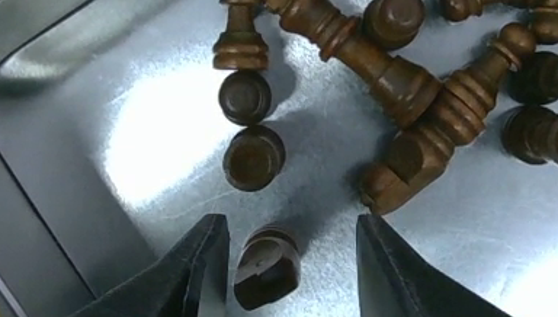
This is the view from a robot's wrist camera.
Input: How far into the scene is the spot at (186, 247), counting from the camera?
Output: 11.9 centimeters.
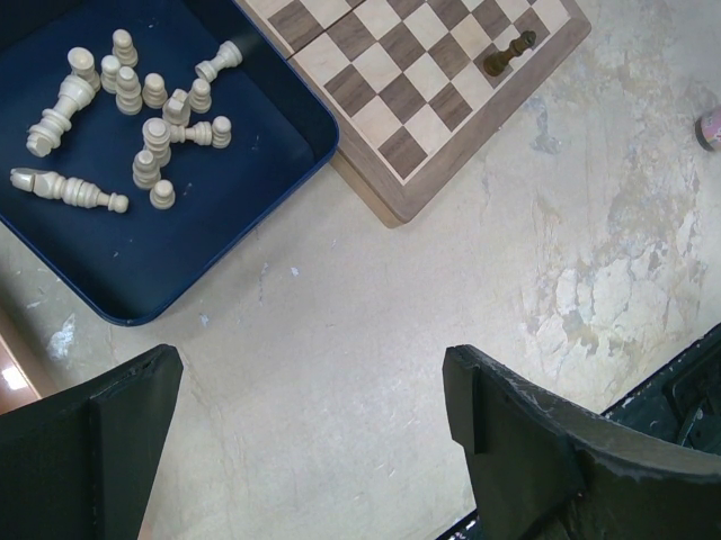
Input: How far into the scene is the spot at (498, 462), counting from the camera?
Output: 10.7 centimeters.
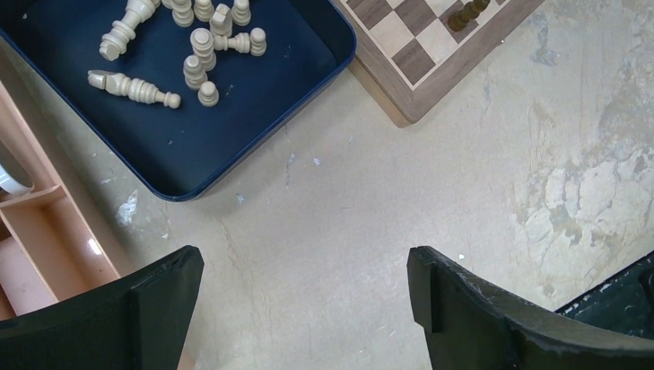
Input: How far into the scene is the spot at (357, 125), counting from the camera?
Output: 34.4 centimeters.
